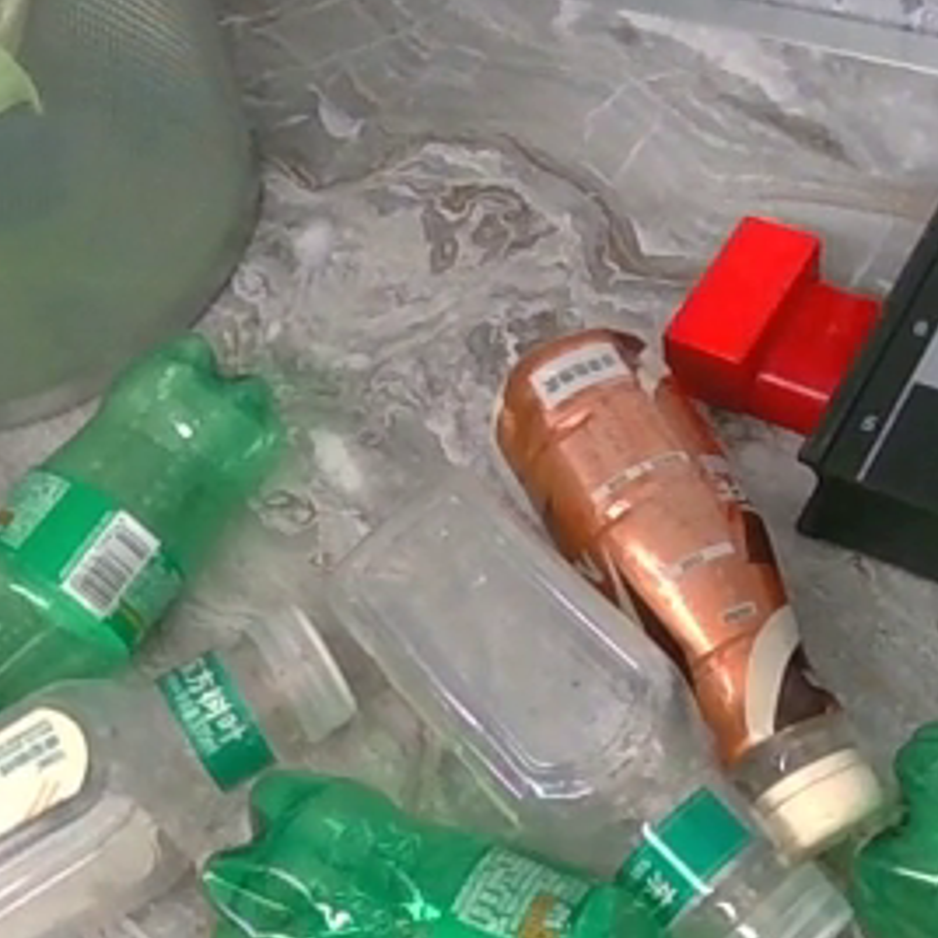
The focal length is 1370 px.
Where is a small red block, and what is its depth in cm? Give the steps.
Position in the image: (771, 327)
Edges: (726, 407), (818, 241)
Apparent size = sqrt((818 - 726)^2 + (407 - 241)^2) = 190 px
Actual size: about 6.5 cm
Depth = focal length * actual size / apparent size = 1370 * 6.5 / 190 = 46.9 cm
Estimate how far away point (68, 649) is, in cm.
42.7
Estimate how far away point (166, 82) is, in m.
0.48
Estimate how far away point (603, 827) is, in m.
0.35
